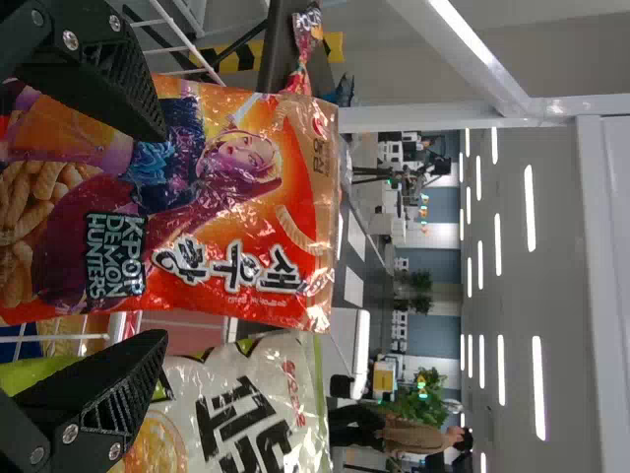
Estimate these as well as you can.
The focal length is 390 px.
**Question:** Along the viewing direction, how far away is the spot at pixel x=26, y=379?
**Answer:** around 21.2 cm

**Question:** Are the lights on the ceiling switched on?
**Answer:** Yes, the ceiling lights are on.

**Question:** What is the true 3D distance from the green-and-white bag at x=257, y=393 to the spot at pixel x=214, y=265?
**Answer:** around 9.1 cm

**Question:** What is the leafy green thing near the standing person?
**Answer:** A potted plant

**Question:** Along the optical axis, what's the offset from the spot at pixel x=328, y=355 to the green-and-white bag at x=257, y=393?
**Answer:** around -293.5 cm

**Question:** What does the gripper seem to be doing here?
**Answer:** Picking up a snack bag

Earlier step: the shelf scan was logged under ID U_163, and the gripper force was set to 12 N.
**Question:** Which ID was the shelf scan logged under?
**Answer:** The shelf scan was logged under ID U_163.

